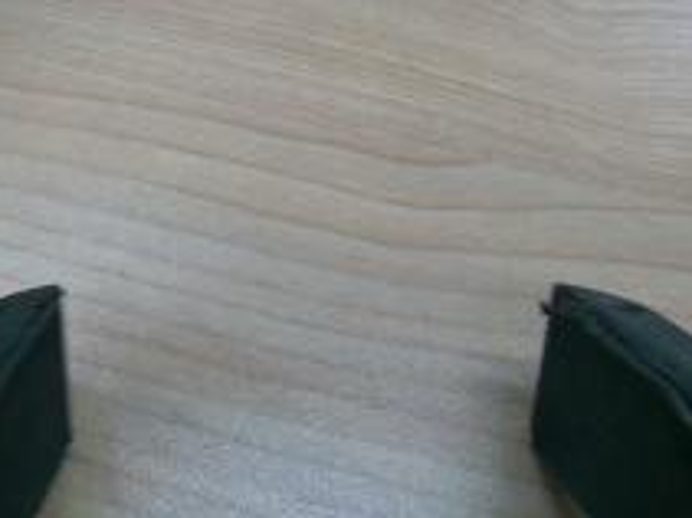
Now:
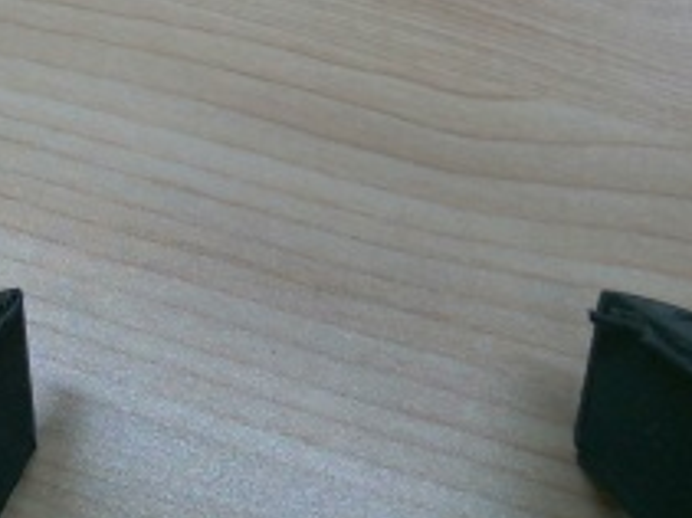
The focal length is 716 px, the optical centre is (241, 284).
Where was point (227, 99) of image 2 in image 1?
[167, 178]
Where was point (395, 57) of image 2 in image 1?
[337, 125]
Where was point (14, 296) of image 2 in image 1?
on the gripper
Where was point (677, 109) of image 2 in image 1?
[627, 167]
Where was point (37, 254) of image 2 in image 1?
out of view
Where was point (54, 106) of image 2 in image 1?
out of view
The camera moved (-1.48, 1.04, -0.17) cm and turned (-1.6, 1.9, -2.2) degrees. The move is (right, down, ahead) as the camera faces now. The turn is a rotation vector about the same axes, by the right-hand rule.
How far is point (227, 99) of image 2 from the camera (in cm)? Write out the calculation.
In image 1: (167, 178)
Lens distortion: small
Corrected for the turn = (167, 178) rotated by (1.6, -1.9, 2.2) degrees = (147, 154)
Disparity in x = 147 − 227 = -80 px
Pixels from centre = 147 − 241 = -94 px
Depth = (focal length × move right − pixels from centre × move ahead) ÷ disparity = (716 × (-1.48) − (-94) × (-0.17)) ÷ (-80) = (-1059.68 − 15.98) ÷ (-80) = -1075.66 ÷ (-80) = 13.4 cm
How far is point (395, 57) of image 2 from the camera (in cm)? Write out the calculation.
In image 1: (337, 125)
Lens distortion: small
Corrected for the turn = (337, 125) rotated by (1.6, -1.9, 2.2) degrees = (320, 108)
Disparity in x = 320 − 395 = -75 px
Pixels from centre = 320 − 241 = 79 px
Depth = (focal length × move right − pixels from centre × move ahead) ÷ disparity = (716 × (-1.48) − 79 × (-0.17)) ÷ (-75) = (-1059.68 − (-13.43)) ÷ (-75) = -1046.25 ÷ (-75) = 13.9 cm
